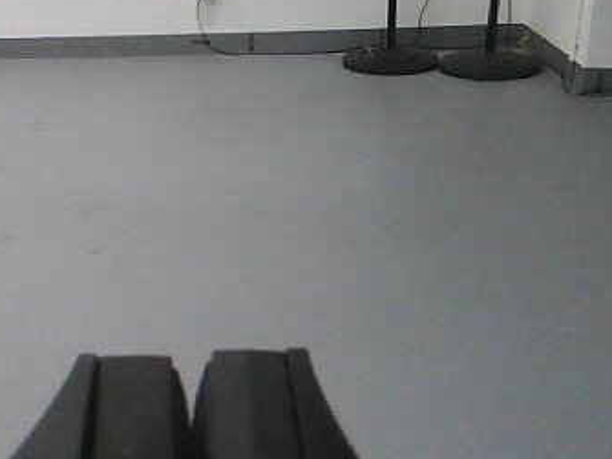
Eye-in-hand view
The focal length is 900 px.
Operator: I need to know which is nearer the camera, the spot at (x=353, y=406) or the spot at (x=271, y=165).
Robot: Going with the spot at (x=353, y=406).
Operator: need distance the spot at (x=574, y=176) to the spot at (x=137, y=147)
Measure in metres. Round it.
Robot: Close to 1.3 metres.
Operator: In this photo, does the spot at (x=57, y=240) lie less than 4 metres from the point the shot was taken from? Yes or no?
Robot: yes
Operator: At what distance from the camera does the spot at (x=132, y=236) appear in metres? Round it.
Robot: About 2.3 metres from the camera.
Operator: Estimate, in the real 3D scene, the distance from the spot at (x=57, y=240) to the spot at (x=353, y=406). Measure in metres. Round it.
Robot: 1.0 metres
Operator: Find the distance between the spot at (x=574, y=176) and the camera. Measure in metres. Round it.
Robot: Looks like 2.7 metres.
